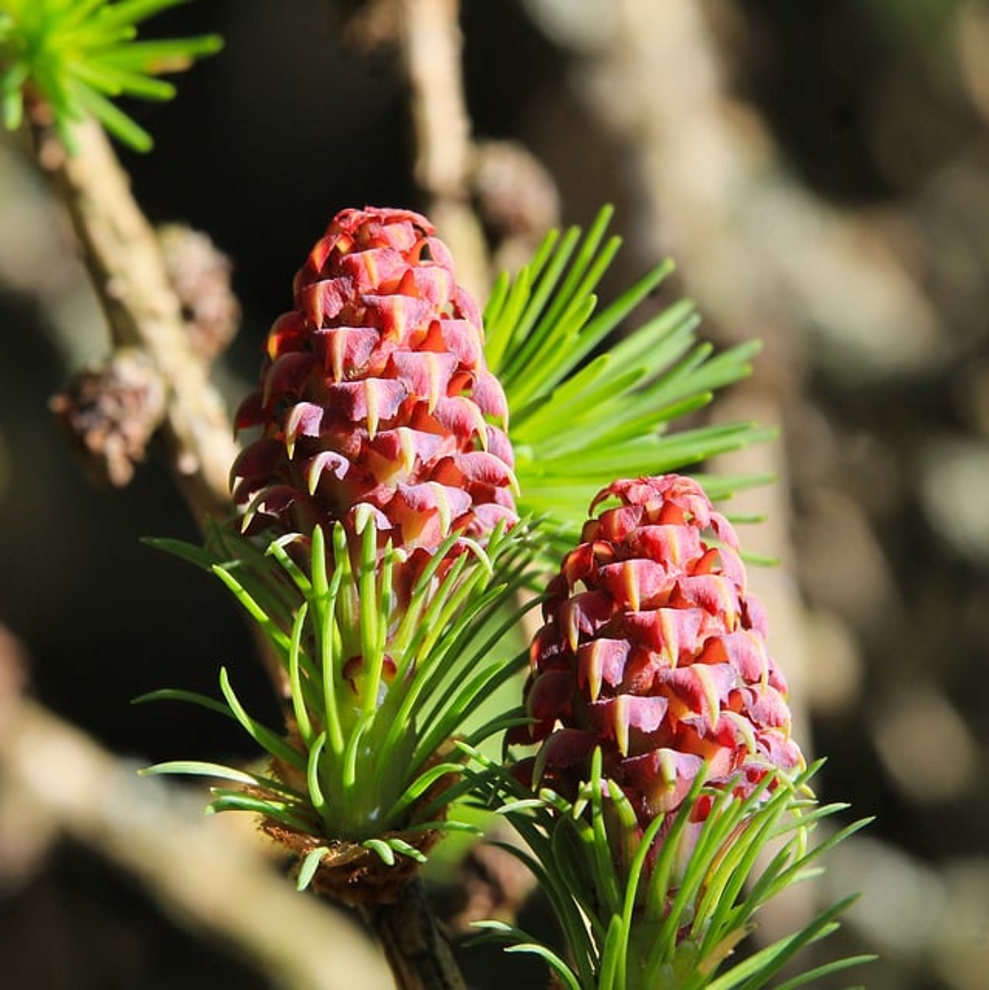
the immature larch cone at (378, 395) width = 1.5 centimeters
